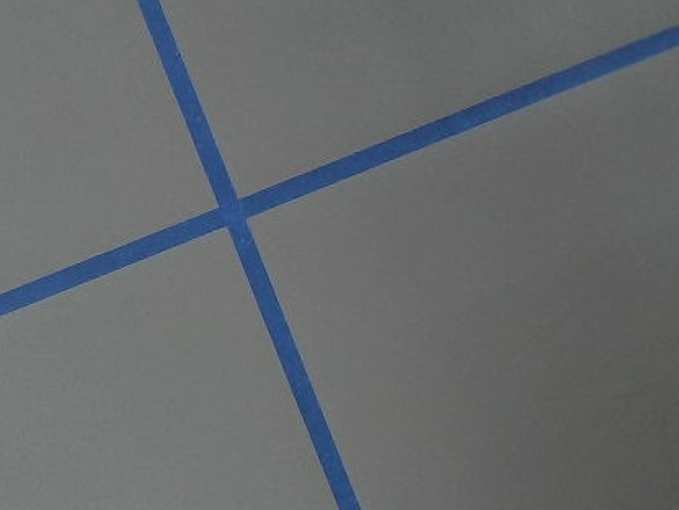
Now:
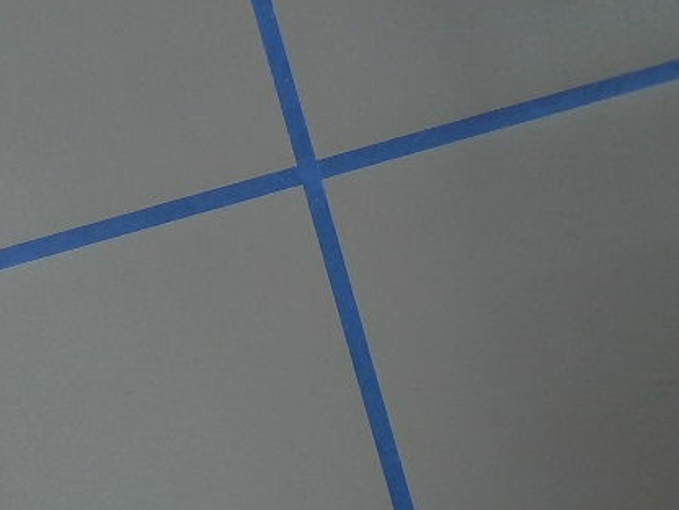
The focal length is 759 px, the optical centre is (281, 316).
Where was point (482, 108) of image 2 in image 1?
[405, 127]
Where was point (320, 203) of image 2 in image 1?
[247, 243]
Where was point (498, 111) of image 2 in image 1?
[422, 128]
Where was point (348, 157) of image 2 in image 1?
[271, 193]
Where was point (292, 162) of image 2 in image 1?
[214, 204]
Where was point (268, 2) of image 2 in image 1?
[170, 39]
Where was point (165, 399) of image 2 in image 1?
[107, 465]
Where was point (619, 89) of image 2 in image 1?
[546, 91]
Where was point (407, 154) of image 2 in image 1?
[332, 183]
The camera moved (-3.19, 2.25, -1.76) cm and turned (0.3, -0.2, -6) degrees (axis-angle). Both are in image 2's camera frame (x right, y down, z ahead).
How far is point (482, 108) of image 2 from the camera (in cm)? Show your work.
Same point in image 1: (405, 127)
Lens distortion: small
With the camera's turn undone = (405, 127) rotated by (-0.3, 0.2, 6) degrees = (426, 145)
Disparity in x = 426 - 482 = -56 px
Pixels from centre = 426 - 281 = 145 px
Depth = (focal length * move right - pixels from centre * move ahead) / disparity = (759 * (-3.19) - 145 * (-1.76)) / (-56) = (-2421.21 - (-255.2)) / (-56) = -2166.01 / (-56) = 38.7 cm
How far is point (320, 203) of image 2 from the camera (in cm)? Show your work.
Same point in image 1: (247, 243)
Lens distortion: small
With the camera's turn undone = (247, 243) rotated by (-0.3, 0.2, 6) degrees = (257, 244)
Disparity in x = 257 - 320 = -63 px
Pixels from centre = 257 - 281 = -24 px
Depth = (focal length * move right - pixels from centre * move ahead) / disparity = (759 * (-3.19) - (-24) * (-1.76)) / (-63) = (-2421.21 - 42.24) / (-63) = -2463.45 / (-63) = 39.1 cm
